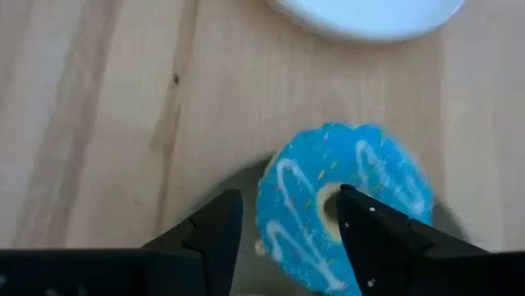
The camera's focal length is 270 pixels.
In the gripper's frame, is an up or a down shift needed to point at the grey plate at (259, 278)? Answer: down
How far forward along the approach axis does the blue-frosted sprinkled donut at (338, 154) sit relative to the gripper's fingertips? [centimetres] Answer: 1.3 centimetres
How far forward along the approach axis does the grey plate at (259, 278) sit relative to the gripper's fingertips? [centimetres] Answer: 2.1 centimetres
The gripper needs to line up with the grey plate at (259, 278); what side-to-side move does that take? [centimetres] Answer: 1.3 centimetres to the left
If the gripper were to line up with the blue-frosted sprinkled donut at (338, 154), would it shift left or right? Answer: right
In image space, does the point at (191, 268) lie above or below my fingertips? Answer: below
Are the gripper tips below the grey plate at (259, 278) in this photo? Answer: no
